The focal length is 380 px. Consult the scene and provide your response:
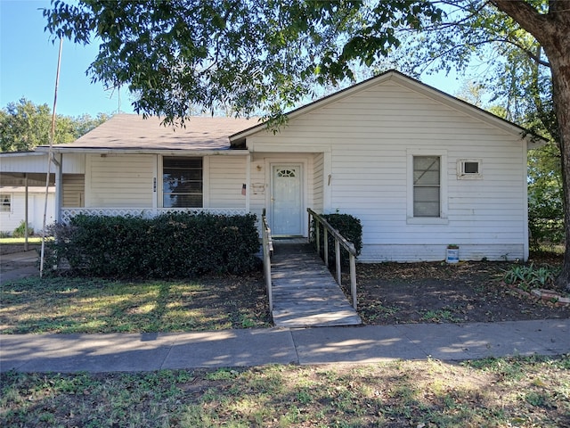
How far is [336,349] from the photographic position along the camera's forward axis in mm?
4672

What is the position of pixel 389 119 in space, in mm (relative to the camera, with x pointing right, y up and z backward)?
(2847, 2581, -10469)

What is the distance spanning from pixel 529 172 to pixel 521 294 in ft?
35.2

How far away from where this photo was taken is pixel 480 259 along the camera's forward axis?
10633 millimetres

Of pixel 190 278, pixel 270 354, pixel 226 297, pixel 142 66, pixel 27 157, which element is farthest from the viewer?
pixel 27 157

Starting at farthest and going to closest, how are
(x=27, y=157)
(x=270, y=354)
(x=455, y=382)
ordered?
1. (x=27, y=157)
2. (x=270, y=354)
3. (x=455, y=382)

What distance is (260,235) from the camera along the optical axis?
11156 millimetres

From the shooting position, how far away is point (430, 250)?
1055cm

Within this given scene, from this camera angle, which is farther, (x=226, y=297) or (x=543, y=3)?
(x=543, y=3)

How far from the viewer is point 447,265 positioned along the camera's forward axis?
10.1m

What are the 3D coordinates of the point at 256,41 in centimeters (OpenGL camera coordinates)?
(-56, 343, -766)

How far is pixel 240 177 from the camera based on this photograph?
37.7ft

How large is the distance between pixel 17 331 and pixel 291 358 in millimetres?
3901

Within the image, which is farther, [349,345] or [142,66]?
[142,66]

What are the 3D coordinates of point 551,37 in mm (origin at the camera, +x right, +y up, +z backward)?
(4712, 3123, -6797)

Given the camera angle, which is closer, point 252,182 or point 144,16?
point 144,16

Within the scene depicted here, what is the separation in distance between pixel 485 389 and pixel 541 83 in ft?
34.1

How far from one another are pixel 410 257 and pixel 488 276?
7.18 feet

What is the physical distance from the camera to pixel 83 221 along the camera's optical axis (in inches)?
349

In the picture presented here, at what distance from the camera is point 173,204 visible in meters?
11.2

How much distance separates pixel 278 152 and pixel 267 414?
841 cm

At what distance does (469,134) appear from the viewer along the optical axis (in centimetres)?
1057

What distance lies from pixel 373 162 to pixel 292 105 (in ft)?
9.85
